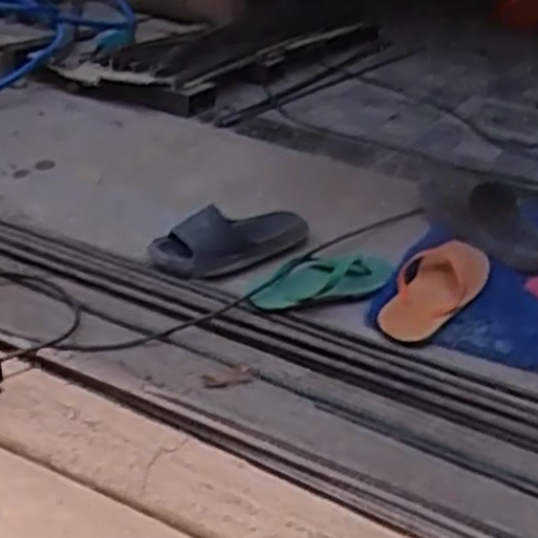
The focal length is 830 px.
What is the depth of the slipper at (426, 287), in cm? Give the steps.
Opposite edges: (384, 336), (474, 247)
True span across the line of sight ≈ 18.3 cm
Span in the image = √((474 − 384)² + (336 − 247)²) = 127 px
Distance from the camera = focal length × true span ÷ span in the image = 830 × 18.3 ÷ 127 = 119.6 cm
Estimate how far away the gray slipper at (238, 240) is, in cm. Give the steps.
Opposite edges: (151, 242), (306, 242)
True span across the line of sight ≈ 24.3 cm
Span in the image = 306 − 151 = 155 px
Distance from the camera = focal length × true span ÷ span in the image = 830 × 24.3 ÷ 155 = 130.1 cm
